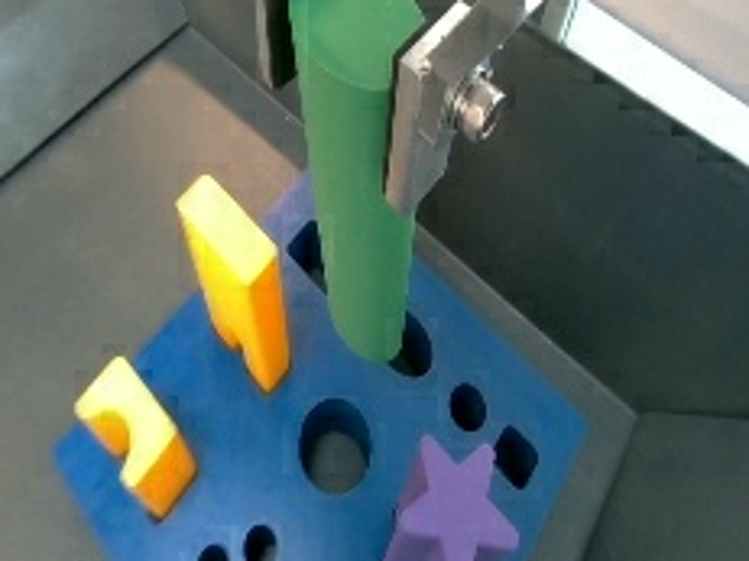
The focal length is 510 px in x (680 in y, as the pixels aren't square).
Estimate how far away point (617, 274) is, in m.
0.325
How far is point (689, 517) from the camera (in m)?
0.288
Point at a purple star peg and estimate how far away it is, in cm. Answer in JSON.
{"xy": [449, 526], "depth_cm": 18.6}
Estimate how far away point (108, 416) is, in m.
0.263
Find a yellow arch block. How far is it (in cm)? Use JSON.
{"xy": [118, 410], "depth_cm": 25.9}
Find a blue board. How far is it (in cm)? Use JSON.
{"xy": [244, 442], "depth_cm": 30.1}
